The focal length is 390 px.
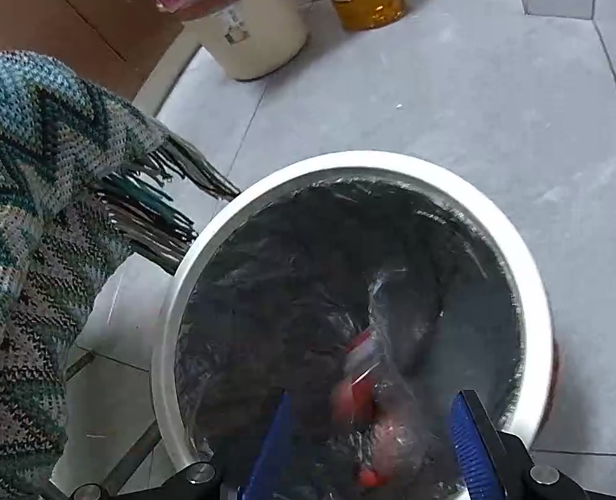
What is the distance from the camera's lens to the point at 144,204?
0.310m

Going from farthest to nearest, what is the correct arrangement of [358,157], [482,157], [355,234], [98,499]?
[482,157], [355,234], [358,157], [98,499]

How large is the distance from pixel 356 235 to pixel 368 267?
42 mm

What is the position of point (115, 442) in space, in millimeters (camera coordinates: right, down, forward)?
(-362, 328, 587)

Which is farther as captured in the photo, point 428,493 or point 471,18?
point 471,18

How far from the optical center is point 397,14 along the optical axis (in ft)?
2.414

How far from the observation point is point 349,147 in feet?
2.036

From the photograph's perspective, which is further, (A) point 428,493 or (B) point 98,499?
(A) point 428,493

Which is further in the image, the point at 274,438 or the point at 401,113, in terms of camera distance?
the point at 401,113

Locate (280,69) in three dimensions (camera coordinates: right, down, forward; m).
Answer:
(-0.073, -0.402, 0.813)

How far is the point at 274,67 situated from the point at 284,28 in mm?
95

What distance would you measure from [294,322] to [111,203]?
7.57 inches

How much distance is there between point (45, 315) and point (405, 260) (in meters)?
0.265

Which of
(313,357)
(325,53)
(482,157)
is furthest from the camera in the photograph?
(325,53)

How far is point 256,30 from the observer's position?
711 mm

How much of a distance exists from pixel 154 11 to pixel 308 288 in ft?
3.326

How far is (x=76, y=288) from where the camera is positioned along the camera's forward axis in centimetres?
23.5

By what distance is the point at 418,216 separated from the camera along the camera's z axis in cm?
25.1

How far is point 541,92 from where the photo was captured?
0.517m

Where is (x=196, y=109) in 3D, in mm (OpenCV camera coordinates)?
(-278, -342, 888)

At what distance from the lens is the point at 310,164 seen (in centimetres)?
26.0

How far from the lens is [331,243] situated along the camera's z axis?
0.314 m

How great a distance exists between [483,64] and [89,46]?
2.852ft
